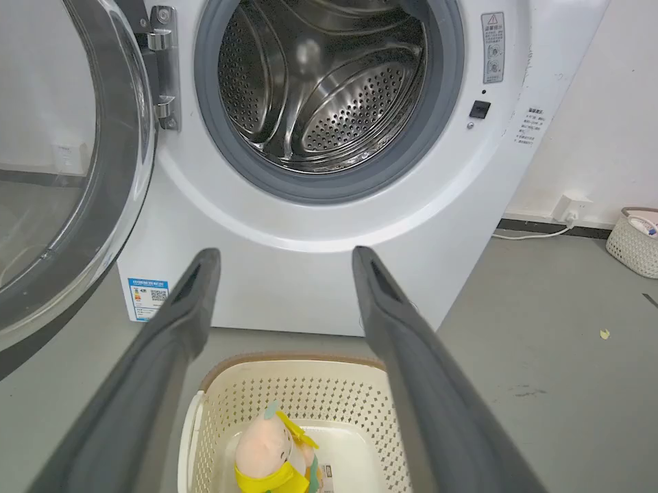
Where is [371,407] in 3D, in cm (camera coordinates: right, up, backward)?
(6.3, -24.9, -52.8)

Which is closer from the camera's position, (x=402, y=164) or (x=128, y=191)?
(x=128, y=191)

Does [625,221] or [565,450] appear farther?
[625,221]

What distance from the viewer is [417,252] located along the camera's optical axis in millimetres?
569

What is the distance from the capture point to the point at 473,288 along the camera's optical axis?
94.7cm

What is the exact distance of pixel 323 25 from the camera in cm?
66.0

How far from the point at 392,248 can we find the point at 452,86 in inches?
9.79

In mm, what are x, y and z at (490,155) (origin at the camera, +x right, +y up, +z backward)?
(223, 126, -483)

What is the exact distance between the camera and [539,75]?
423 millimetres

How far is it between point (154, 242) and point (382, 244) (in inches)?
14.26

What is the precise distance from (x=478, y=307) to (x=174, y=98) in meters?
0.824

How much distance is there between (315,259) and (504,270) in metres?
0.733

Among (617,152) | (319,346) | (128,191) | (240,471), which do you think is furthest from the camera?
(617,152)

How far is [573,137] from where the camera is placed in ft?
3.520

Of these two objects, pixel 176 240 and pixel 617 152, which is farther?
pixel 617 152

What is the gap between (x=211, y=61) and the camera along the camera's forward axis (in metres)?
0.386

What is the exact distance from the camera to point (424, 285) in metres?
0.618

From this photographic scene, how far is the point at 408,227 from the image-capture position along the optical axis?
1.777ft

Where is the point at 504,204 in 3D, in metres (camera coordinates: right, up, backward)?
(0.262, 0.064, -0.529)

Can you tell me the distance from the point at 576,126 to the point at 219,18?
43.85 inches

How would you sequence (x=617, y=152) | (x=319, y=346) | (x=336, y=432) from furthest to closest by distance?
(x=617, y=152), (x=319, y=346), (x=336, y=432)

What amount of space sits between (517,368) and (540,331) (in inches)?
6.29

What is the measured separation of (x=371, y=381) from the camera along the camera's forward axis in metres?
0.509
